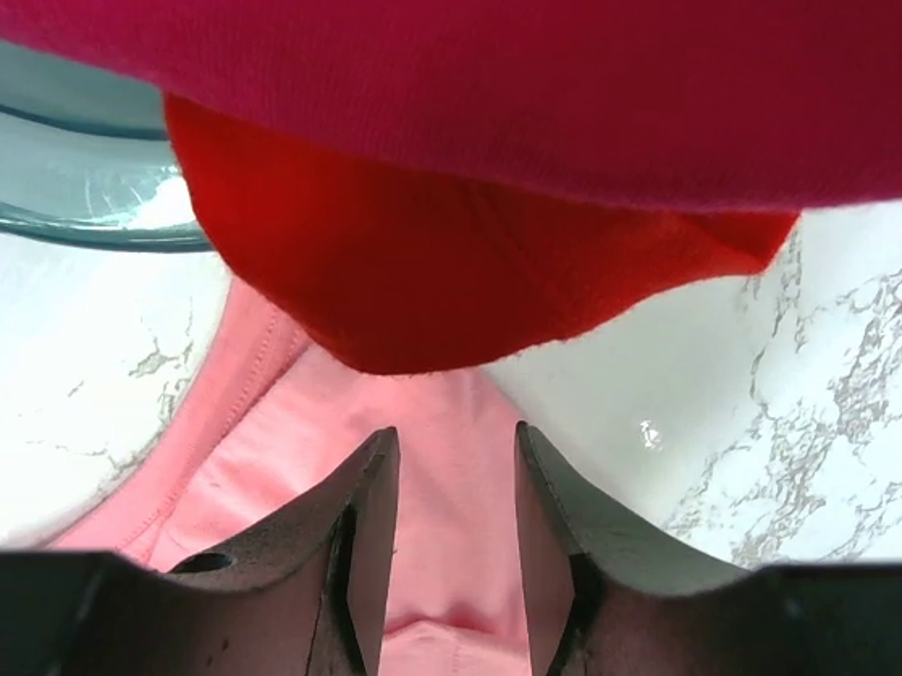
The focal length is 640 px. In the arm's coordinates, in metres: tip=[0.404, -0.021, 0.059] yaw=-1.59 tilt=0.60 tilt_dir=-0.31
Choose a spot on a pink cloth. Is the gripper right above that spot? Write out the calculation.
Pink cloth: pixel (273, 414)
Going straight down, the gripper lands at: (429, 388)
Offset right in the image ≈ -0.045 m
Offset up in the image ≈ -0.006 m
Image right, in the arm's axes = (cos(yaw), sin(yaw)) = (cos(-1.59), sin(-1.59)) = (-0.019, -1.000)
Image up, in the arm's axes = (-sin(yaw), cos(yaw)) = (1.000, -0.019)
Move = offset right × image right + offset up × image up = -0.045 × (-0.019, -1.000) + (-0.006) × (1.000, -0.019) = (-0.005, 0.045) m
Target = tip + move = (0.404, -0.021) + (-0.005, 0.045) = (0.399, 0.024) m
Distance to move = √((-0.005)² + 0.045²) = 0.045 m
Lined up (within 0.02 m)? 0.045 ≥ 0.02, so no
